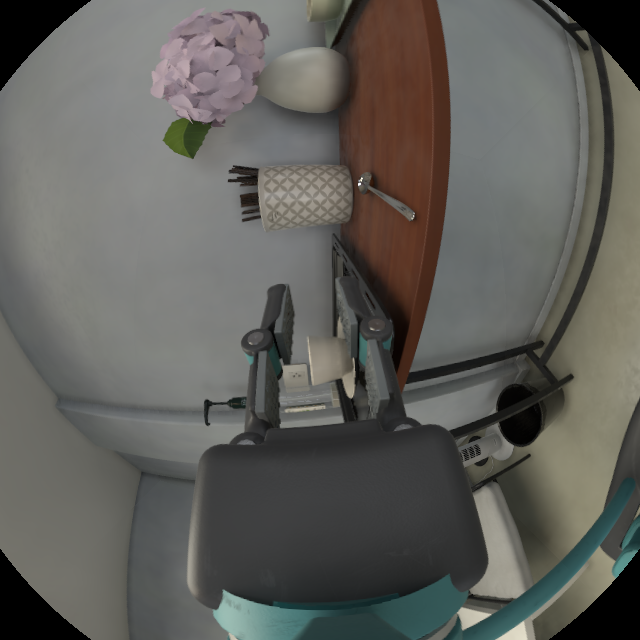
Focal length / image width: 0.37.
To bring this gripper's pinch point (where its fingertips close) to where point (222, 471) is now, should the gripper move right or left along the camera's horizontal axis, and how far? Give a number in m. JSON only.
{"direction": "left", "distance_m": 0.021}

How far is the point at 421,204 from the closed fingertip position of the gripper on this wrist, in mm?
116

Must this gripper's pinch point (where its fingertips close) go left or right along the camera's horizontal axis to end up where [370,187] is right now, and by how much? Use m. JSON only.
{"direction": "right", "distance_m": 0.056}

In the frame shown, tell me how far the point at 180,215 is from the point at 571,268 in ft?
4.411

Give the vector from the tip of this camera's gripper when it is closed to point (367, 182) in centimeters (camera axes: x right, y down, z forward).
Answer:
(6.1, -16.4, 11.8)

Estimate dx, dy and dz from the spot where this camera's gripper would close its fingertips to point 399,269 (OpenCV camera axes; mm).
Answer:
(79, -43, 79)

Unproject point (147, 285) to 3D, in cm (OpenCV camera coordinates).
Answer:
(-43.3, -8.7, 48.2)

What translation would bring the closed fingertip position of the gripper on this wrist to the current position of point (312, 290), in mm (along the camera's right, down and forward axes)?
(-15, -64, 418)

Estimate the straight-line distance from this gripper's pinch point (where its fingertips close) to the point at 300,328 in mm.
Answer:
482

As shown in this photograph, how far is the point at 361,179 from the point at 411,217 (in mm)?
136

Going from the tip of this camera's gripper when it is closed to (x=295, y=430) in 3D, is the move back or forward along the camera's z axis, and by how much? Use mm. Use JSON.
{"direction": "back", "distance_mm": 76}

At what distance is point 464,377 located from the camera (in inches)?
34.29

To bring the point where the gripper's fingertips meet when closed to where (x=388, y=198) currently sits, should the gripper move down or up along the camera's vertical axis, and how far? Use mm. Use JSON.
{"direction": "up", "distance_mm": 108}

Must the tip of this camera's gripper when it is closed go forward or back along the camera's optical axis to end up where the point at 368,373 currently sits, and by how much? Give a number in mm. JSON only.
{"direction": "back", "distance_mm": 39}

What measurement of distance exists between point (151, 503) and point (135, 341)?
5.275 feet

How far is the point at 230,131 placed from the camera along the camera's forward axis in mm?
327

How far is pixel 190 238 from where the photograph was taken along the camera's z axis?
44.0 cm

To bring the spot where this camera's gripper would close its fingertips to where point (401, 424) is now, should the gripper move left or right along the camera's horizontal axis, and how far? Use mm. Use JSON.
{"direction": "right", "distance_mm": 28}

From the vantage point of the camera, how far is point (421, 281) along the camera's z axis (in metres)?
0.181

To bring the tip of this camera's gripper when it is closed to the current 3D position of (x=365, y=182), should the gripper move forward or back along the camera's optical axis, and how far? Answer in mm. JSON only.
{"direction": "forward", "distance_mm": 121}
